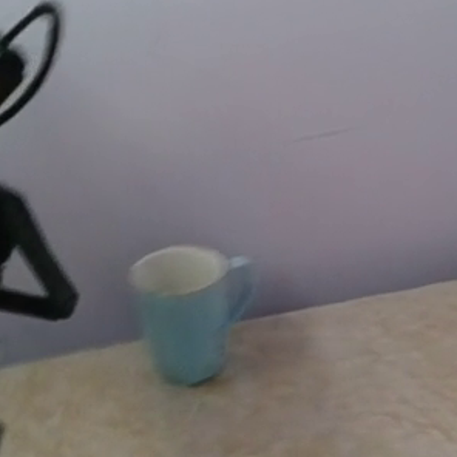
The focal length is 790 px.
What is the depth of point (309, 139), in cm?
79.3
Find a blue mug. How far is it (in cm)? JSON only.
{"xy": [189, 309], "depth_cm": 67.0}
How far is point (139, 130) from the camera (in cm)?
72.3
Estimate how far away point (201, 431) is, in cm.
68.3
